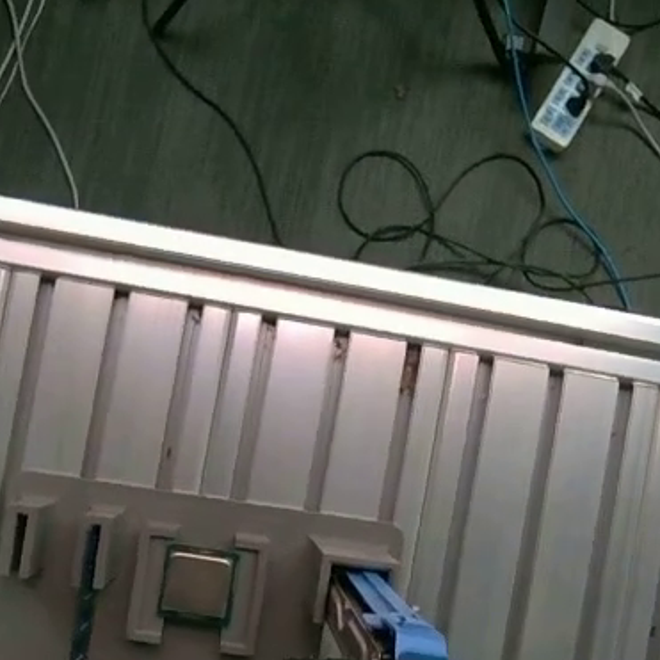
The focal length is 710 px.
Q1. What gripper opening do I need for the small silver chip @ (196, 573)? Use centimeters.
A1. 3.4 cm

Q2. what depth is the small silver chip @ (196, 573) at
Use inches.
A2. 14.0 in

